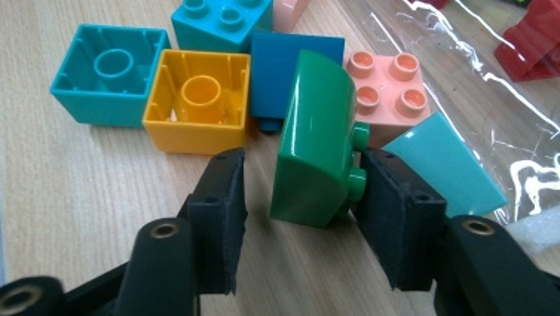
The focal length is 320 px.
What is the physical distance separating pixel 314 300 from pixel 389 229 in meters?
0.043

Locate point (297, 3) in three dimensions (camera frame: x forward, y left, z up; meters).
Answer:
(0.144, -0.008, 0.070)

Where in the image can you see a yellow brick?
(199, 101)

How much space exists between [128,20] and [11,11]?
55 mm

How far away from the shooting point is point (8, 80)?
0.130 m

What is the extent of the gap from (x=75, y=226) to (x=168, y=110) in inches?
1.95

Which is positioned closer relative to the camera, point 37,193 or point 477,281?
point 477,281

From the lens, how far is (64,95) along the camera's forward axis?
0.102 meters

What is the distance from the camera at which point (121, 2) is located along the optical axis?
15.4 centimetres

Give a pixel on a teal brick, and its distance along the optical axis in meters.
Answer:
(110,73), 0.115 meters

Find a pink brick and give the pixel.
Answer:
[388, 89]

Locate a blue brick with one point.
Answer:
(293,67)

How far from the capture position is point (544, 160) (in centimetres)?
12.9

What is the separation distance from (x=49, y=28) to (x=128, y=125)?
7.2cm

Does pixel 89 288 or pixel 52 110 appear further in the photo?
pixel 52 110

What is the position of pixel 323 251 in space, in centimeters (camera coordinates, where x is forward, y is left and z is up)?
(10.8, -1.4, -3.1)

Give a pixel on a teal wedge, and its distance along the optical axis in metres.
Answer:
(443,165), 0.094 metres

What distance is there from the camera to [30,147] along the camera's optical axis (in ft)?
0.386

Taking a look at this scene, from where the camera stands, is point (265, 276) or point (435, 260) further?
point (265, 276)

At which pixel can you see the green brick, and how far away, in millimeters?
(315, 143), 71 millimeters

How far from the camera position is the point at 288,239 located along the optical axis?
109 mm

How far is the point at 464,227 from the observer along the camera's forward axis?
6.1 centimetres

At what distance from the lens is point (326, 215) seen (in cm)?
8.9
